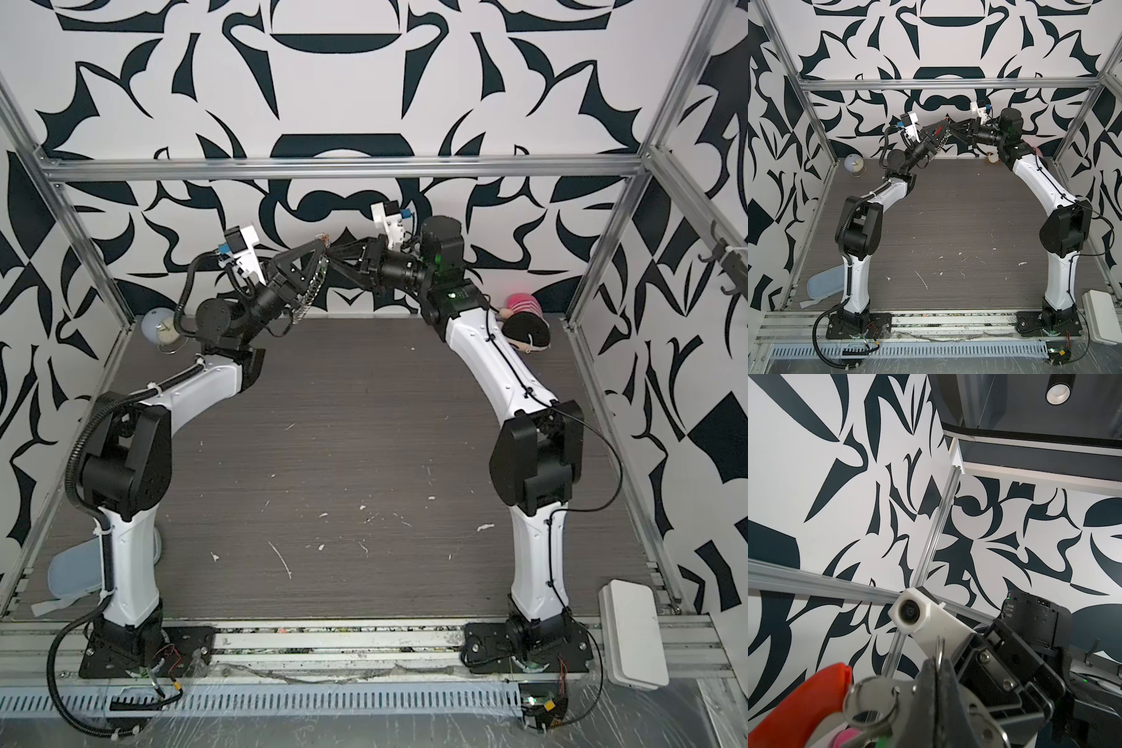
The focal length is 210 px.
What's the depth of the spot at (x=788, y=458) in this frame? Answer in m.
0.285 m.

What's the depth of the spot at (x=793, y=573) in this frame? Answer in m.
0.309 m.

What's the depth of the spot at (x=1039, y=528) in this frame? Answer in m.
0.717 m.

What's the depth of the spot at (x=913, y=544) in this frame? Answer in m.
0.695 m.

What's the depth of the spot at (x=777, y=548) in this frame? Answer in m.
0.307 m.

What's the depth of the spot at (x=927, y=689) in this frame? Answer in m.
0.074 m.

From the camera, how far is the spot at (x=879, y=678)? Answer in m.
0.106 m.

